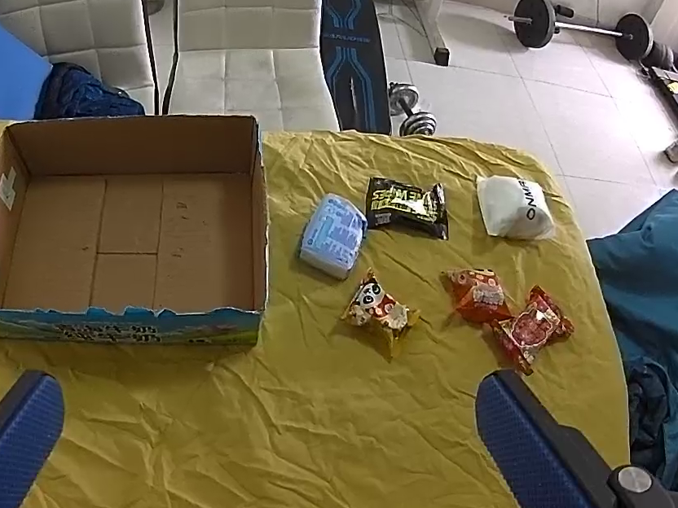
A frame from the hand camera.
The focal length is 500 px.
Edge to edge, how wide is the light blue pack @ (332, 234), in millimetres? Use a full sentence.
Width-wise, the light blue pack @ (332, 234) comes in at 75 mm.
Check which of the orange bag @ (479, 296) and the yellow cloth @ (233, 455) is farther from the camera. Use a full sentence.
From the camera's viewpoint, the farther of the orange bag @ (479, 296) and the yellow cloth @ (233, 455) is the orange bag.
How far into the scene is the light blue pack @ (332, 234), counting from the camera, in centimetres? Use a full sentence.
Seen from the camera, the light blue pack @ (332, 234) lies at a depth of 62.4 cm.
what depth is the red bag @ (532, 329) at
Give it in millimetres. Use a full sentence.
The red bag @ (532, 329) lies at roughly 564 mm from the camera.
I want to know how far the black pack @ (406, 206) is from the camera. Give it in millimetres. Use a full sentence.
The estimated depth of the black pack @ (406, 206) from the camera is 673 mm.
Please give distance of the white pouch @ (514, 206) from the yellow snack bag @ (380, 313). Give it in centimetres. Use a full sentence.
The white pouch @ (514, 206) and the yellow snack bag @ (380, 313) sit about 25.5 cm from each other.
